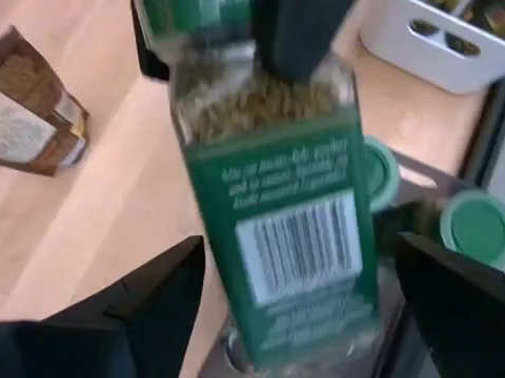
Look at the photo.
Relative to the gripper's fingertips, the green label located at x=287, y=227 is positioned 0.5 centimeters left, 2.2 centimeters up and 2.8 centimeters back.
